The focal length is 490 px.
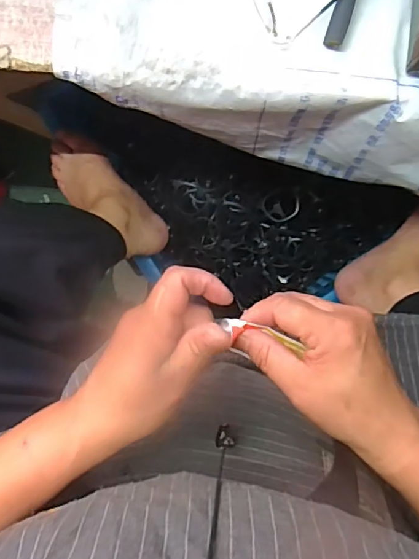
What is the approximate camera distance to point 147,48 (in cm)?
31.4

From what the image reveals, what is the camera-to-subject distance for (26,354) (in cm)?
39.7

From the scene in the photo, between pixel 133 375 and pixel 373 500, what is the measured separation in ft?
0.657

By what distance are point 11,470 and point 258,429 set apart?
17.2 centimetres

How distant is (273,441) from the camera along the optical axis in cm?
38.2

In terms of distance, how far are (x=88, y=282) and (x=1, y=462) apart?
0.614ft

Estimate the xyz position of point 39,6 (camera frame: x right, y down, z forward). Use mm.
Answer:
(-121, -194, 320)

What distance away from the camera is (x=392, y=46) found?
301mm

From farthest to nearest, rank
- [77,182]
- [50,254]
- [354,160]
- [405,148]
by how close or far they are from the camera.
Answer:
[77,182] > [50,254] > [354,160] > [405,148]

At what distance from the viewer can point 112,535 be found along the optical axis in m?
0.229

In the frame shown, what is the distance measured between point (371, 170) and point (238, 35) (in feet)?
0.531

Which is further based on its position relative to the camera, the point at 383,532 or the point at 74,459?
the point at 74,459

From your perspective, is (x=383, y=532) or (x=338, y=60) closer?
(x=383, y=532)

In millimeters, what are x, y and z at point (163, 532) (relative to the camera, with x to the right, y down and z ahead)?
(-20, 108, 238)

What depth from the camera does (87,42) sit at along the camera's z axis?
314mm

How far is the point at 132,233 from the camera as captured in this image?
23.25 inches

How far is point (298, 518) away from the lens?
0.816 ft

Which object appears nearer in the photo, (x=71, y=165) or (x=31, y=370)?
(x=31, y=370)

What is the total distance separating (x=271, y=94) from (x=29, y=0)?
0.185 meters

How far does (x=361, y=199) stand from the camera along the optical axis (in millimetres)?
715

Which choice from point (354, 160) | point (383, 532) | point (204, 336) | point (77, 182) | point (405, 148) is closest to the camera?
point (383, 532)

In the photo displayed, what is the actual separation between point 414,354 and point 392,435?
0.703 ft

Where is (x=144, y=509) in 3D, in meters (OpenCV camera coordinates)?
(-0.030, 0.103, 0.248)
